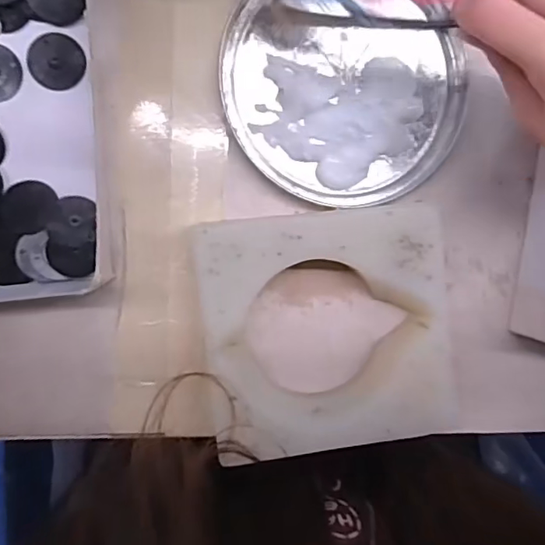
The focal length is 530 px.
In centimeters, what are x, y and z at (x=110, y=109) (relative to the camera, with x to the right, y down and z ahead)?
(-8.0, -8.1, 26.9)

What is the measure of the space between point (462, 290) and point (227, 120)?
16.0 cm

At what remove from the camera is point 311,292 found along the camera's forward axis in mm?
289

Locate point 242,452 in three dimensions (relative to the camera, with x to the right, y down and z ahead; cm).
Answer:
(-1.5, 8.9, 26.2)

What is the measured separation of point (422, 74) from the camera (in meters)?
0.288

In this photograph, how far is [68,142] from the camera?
0.894 ft

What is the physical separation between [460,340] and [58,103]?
9.71 inches

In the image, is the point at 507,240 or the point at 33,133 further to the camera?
the point at 507,240

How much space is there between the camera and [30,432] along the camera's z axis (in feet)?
0.932

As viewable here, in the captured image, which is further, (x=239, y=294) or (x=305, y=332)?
(x=305, y=332)

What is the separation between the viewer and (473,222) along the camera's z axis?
0.294m

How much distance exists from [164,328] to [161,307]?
0.46 inches

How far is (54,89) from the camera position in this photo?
0.269 metres

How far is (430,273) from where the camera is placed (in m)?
0.266

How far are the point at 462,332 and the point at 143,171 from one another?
0.194m

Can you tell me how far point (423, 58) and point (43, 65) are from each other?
0.642ft

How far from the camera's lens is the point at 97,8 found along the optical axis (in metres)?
0.266

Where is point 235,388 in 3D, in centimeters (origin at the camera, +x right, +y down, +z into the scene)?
(-1.8, 5.8, 26.3)

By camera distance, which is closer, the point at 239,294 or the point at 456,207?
the point at 239,294

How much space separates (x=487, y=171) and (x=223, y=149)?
147 millimetres

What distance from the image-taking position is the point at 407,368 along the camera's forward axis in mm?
268
